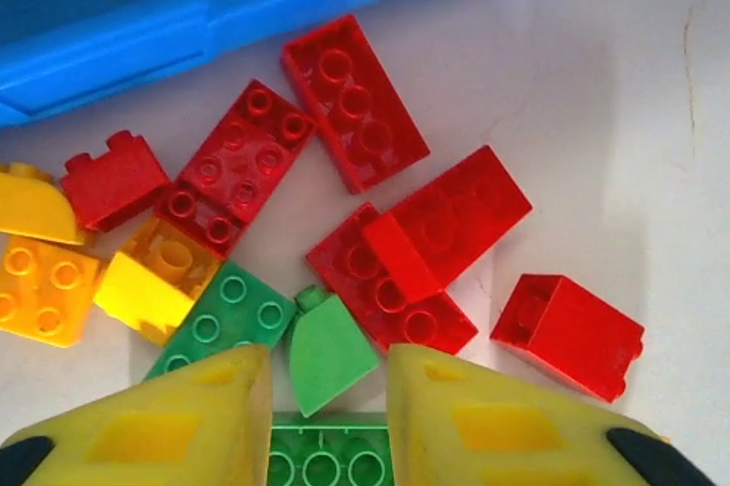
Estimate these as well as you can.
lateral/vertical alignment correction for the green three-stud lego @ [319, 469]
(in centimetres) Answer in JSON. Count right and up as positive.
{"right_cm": -0.2, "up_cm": -11.1}
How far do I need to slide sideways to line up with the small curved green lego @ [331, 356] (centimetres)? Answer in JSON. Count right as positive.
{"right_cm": 0.2}
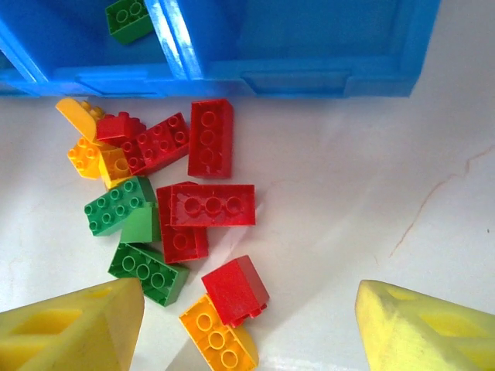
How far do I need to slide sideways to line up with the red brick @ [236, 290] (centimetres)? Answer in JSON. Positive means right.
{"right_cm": -0.9}
